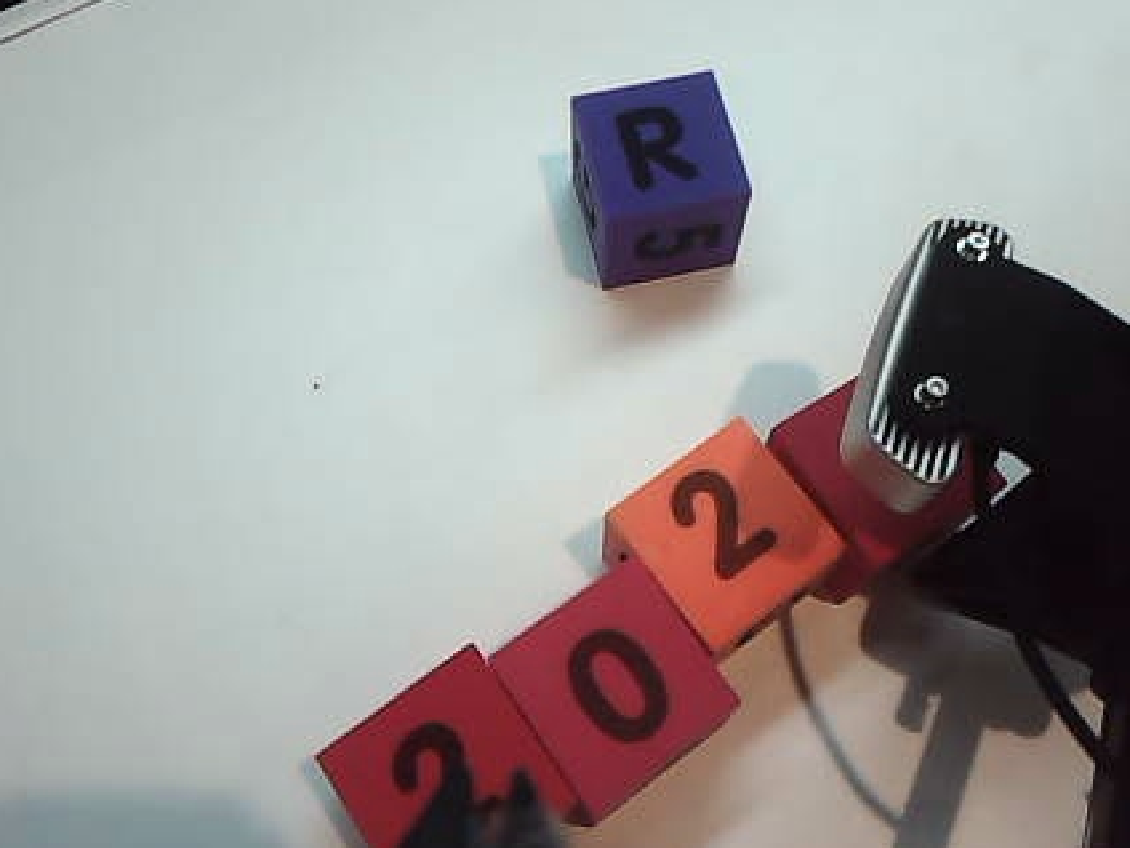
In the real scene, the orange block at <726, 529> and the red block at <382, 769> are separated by 11 cm, point to point.
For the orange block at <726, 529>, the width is 5 cm.
